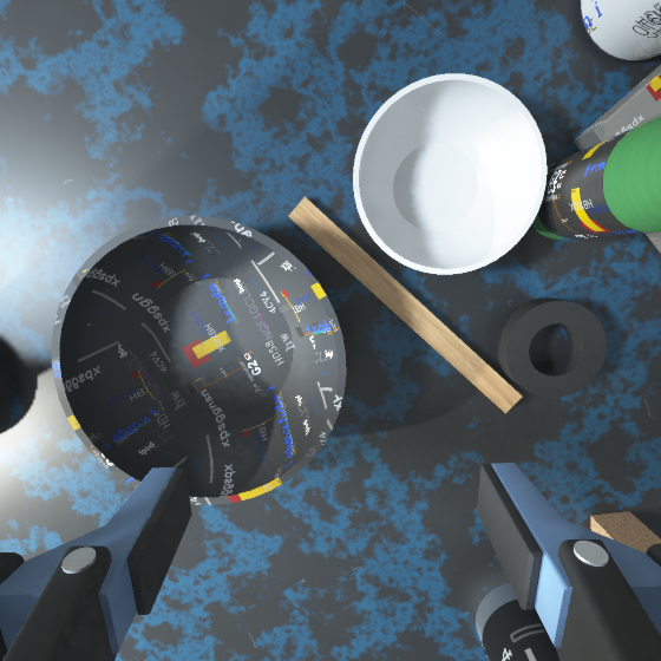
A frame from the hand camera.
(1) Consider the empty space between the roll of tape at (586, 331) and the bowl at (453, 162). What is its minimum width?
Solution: 0.04 meters
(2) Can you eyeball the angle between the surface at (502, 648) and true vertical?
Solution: 0°
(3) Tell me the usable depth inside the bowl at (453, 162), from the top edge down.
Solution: 0.03 meters
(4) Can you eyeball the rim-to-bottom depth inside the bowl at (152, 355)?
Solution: 0.05 meters
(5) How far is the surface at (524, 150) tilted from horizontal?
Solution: 72°
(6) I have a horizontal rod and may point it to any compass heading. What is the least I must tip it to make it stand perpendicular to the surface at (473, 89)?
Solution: 9°
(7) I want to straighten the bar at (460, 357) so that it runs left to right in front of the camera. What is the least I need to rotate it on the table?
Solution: 42°
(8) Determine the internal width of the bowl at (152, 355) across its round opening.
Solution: 0.15 meters
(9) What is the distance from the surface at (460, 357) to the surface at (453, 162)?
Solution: 0.12 meters
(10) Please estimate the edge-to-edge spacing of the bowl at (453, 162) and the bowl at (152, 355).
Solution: 0.04 meters
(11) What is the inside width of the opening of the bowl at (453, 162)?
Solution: 0.09 meters
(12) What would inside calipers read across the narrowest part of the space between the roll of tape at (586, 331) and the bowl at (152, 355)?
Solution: 0.10 meters
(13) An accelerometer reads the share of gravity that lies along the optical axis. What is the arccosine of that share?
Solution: 10°
